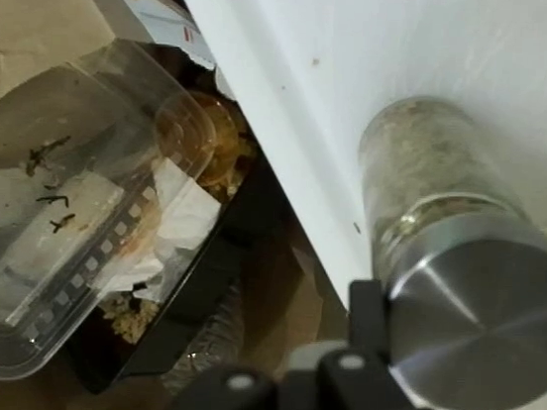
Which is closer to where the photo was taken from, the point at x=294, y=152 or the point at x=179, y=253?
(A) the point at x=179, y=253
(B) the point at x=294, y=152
B
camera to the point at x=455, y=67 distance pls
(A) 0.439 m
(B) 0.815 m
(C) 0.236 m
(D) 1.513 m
C
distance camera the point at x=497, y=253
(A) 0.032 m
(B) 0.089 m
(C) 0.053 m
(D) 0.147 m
D
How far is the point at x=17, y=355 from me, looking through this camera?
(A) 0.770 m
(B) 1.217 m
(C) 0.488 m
C
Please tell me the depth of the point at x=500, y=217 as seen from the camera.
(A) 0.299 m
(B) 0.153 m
B
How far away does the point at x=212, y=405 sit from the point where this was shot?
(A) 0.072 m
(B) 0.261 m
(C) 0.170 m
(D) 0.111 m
D
